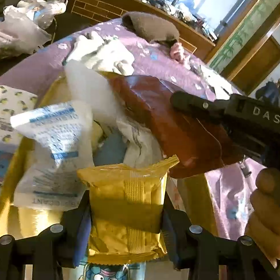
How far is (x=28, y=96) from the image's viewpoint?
171 millimetres

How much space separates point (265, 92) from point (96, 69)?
3369 mm

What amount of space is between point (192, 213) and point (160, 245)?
99mm

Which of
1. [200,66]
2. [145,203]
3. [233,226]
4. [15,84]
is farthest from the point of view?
[200,66]

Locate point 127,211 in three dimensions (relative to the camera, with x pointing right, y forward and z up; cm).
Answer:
(-0.7, 9.6, -4.1)

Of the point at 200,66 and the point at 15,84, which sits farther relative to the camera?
the point at 200,66

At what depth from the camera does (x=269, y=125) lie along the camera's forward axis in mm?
93

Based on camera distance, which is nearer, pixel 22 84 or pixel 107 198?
pixel 107 198

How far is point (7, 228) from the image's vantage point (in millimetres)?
94

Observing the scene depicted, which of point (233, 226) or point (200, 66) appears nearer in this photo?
point (233, 226)

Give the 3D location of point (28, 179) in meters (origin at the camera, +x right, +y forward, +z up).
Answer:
(-0.076, 0.102, -0.026)

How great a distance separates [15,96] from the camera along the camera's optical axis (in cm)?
15.7

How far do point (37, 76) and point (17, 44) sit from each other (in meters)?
0.710

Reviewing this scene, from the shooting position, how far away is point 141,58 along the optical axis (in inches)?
16.73

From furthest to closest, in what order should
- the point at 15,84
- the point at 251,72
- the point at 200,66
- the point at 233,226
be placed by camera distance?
the point at 251,72 → the point at 200,66 → the point at 233,226 → the point at 15,84

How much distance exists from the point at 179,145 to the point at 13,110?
0.550 ft

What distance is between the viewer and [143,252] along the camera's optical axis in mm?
95

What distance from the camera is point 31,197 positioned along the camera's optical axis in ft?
0.327

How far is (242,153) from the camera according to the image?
146 mm

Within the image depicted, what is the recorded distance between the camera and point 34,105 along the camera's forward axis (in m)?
0.172

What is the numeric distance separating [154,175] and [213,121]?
78 millimetres

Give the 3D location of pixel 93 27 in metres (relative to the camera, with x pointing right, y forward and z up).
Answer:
(-0.123, 0.418, 0.323)
